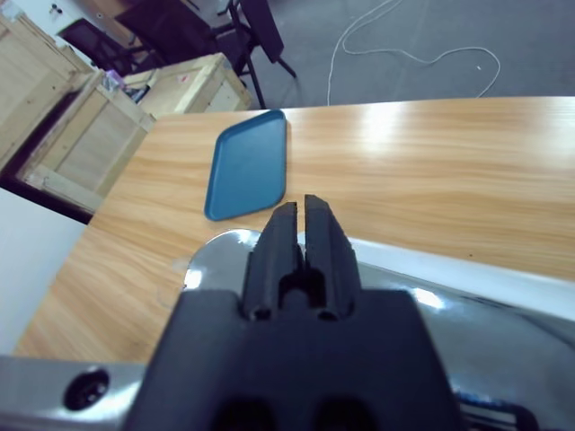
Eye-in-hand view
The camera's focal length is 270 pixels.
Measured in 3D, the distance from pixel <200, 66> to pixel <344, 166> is 44in.
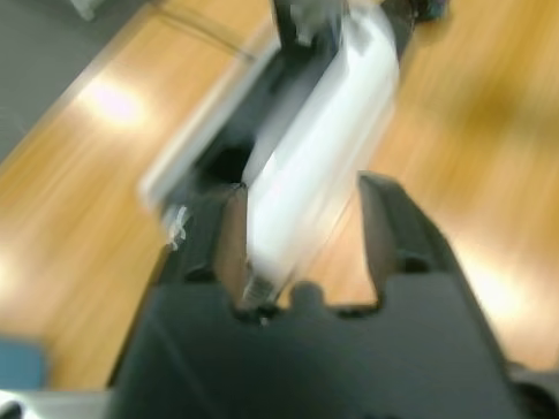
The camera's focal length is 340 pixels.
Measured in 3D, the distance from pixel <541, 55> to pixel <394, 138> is 10in.
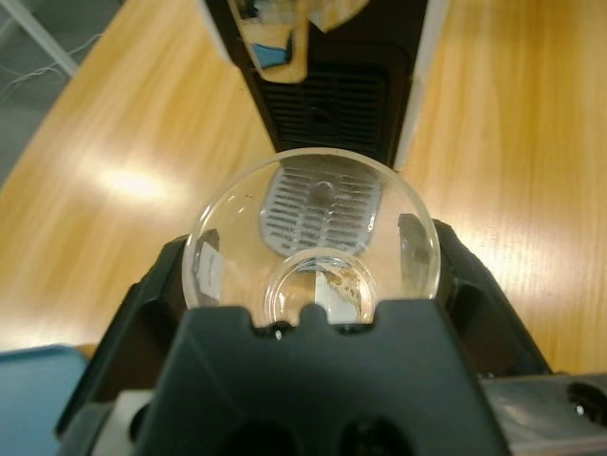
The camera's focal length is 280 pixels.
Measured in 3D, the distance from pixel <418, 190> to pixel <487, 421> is 8in.
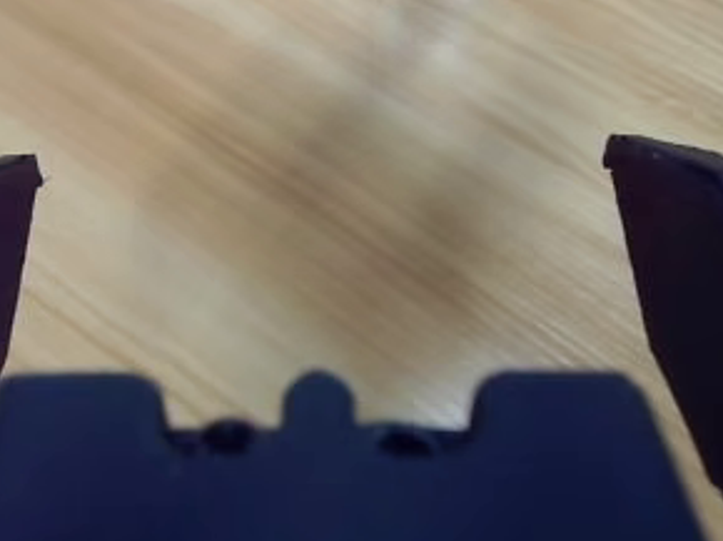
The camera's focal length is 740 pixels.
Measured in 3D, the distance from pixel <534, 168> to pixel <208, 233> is 5in.
